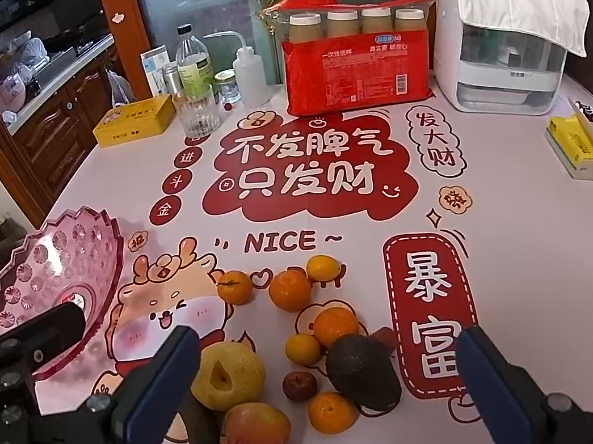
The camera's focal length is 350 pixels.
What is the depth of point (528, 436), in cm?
6.3
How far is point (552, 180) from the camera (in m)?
0.489
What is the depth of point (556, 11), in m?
0.427
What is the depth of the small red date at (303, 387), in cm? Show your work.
Actual size: about 3.3 cm
Opposite edges: (282, 387), (318, 387)
Size in pixels = 318 - 282 = 36 px
Distance from the camera = focal length * actual size / size in pixels = 350 * 3.3 / 36 = 32.1 cm
